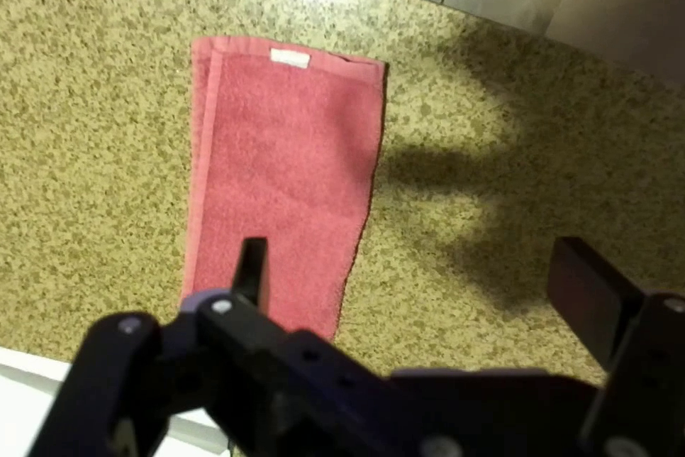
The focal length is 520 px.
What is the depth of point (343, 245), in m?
0.438
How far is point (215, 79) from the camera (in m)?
0.398
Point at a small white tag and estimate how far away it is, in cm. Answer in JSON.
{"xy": [291, 57], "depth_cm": 38.4}
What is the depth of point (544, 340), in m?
0.446
